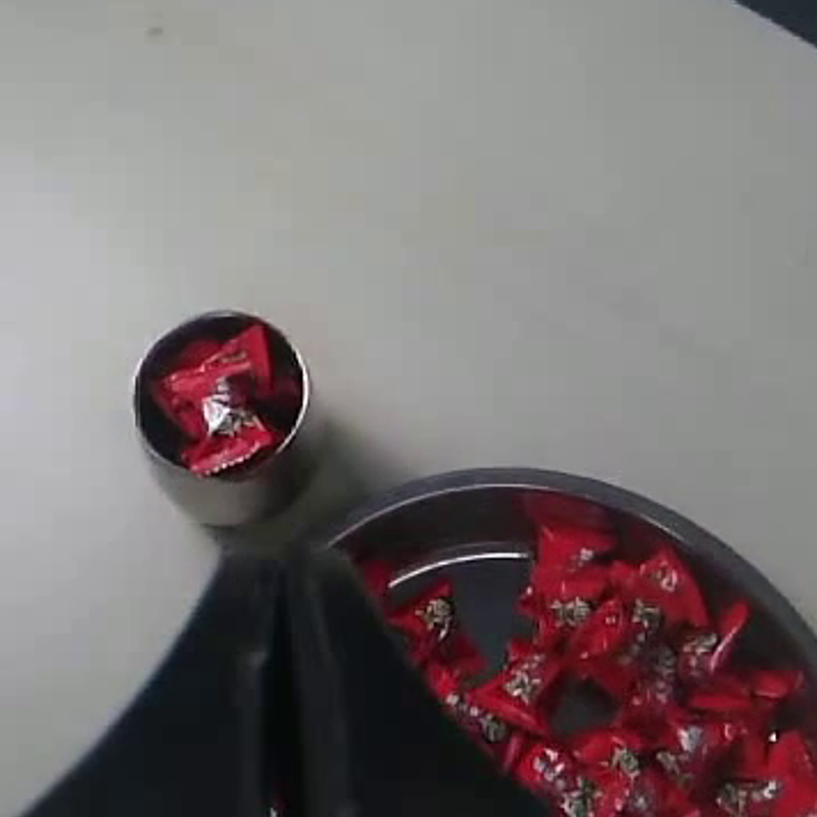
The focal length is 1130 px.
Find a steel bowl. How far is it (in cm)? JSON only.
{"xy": [462, 526], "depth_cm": 44.8}
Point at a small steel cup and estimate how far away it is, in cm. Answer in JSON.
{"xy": [237, 496], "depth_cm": 41.3}
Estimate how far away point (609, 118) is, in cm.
53.9
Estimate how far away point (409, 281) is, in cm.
51.5
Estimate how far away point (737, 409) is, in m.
0.476
